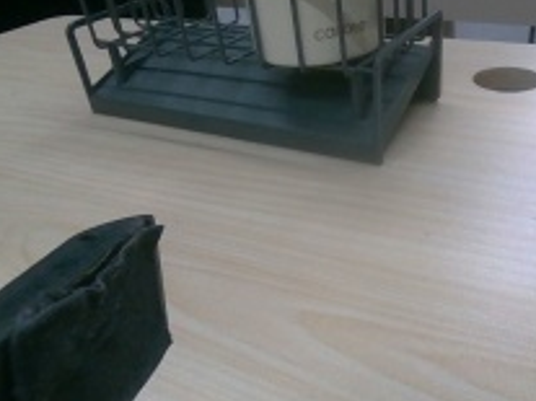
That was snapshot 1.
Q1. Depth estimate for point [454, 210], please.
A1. About 25.7 cm from the camera.

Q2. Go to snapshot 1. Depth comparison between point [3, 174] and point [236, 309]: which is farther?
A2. I'd go with point [3, 174].

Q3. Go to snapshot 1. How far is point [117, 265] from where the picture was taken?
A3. Somewhere near 7.6 cm.

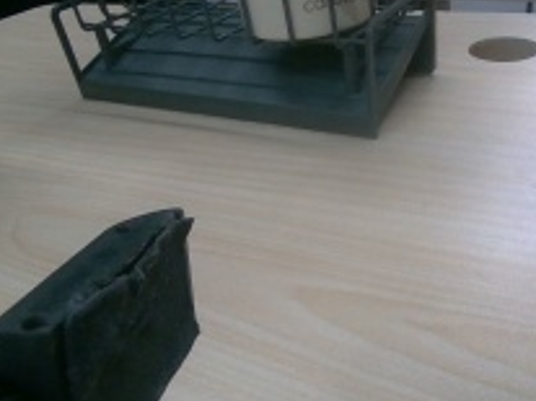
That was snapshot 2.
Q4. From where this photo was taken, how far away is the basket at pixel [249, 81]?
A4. The depth is 34.6 cm.

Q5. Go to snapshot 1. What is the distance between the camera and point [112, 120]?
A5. Depth: 40.8 cm.

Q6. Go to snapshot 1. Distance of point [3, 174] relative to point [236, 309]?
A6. I get 20.2 cm.

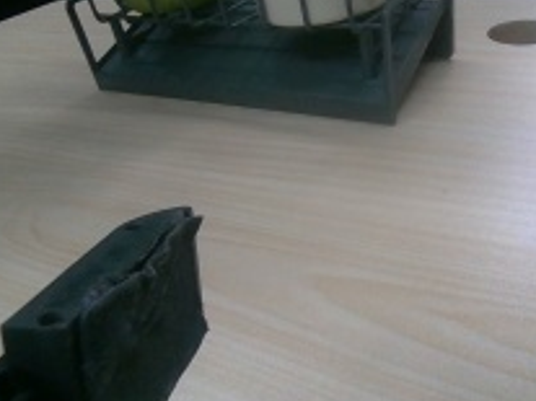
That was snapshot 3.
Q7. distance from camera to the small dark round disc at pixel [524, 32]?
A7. Roughly 36.3 cm.

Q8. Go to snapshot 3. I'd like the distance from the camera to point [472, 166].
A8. About 24.3 cm from the camera.

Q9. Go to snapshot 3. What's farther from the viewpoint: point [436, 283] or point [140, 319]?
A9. Point [436, 283] lies farther out.

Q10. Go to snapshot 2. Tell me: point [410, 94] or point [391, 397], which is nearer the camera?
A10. Point [391, 397].

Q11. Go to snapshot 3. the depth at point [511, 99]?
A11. I'd say 28.9 cm.

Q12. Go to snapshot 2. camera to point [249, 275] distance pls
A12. Close to 22.4 cm.

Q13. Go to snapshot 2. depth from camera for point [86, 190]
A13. It's about 30.6 cm away.

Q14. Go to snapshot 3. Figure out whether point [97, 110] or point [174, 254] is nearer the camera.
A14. I'd say point [174, 254].

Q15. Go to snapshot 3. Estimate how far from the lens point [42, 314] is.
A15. The camera is 6.8 cm from point [42, 314].

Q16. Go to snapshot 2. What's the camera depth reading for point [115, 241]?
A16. About 8.7 cm from the camera.

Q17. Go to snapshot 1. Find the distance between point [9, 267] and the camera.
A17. Close to 27.5 cm.

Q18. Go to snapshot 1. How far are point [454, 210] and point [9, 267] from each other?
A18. Roughly 20.4 cm in a straight line.

